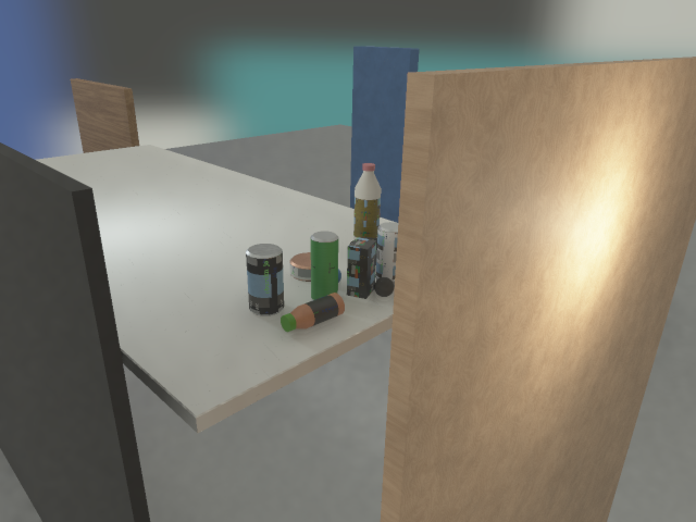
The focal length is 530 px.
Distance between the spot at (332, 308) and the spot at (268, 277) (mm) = 127
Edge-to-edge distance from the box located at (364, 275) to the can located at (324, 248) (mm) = 20
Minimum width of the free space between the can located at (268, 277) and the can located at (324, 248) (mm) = 58
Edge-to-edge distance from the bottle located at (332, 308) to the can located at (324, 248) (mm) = 21
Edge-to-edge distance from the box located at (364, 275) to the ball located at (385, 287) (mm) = 7
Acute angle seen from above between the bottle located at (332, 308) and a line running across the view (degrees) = 41
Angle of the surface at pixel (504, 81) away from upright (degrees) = 0
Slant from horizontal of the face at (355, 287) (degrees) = 90
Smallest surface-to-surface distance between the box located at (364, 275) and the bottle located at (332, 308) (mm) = 69
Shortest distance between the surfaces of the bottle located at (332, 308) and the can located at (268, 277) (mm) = 46
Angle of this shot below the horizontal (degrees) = 23
